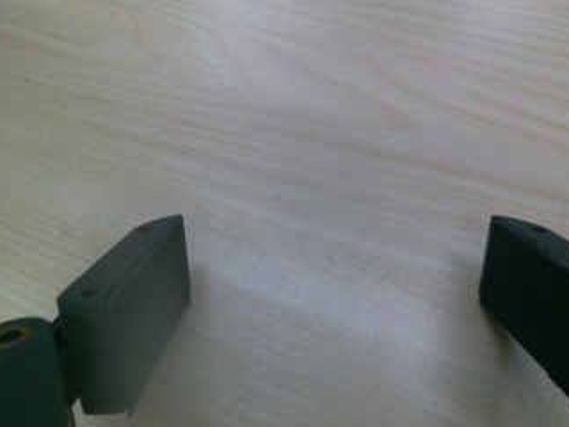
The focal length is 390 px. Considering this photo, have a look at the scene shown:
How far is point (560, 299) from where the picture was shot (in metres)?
0.067

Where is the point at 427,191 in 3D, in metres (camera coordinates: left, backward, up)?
(-0.046, -0.121, 0.007)

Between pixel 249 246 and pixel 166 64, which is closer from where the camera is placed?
pixel 249 246

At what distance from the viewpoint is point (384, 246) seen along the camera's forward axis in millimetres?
113

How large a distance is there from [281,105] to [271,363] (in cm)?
8.7

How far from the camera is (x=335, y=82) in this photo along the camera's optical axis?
14.4 centimetres

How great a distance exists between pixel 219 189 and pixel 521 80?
120 millimetres

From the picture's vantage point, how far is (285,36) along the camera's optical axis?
0.157m

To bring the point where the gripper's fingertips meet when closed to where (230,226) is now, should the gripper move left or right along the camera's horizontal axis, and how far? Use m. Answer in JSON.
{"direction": "left", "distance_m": 0.030}

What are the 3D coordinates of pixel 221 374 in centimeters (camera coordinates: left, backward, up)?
(1.7, -10.3, -4.3)

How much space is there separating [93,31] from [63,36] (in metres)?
0.012

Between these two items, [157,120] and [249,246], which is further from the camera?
[157,120]

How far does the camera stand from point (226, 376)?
0.336 ft

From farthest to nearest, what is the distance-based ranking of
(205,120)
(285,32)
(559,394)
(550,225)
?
(285,32) > (205,120) > (550,225) > (559,394)

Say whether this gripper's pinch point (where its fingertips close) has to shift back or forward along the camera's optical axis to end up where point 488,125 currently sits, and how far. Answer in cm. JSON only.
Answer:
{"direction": "forward", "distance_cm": 2.1}

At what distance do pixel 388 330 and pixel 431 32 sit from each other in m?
0.123

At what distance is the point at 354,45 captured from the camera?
0.153m

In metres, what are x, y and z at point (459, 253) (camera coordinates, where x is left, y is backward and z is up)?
(-0.051, -0.111, -0.012)

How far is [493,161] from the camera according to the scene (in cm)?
12.6

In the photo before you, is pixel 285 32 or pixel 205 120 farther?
pixel 285 32

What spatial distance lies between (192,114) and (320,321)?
3.33 inches

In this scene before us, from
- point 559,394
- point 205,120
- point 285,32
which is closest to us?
point 559,394

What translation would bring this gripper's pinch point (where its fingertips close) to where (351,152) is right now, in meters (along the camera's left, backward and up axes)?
(-0.009, -0.017, 0.027)

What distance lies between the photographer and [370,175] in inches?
4.90

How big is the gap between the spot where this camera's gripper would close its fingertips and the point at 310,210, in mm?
12

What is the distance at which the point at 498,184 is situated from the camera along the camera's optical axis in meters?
0.121
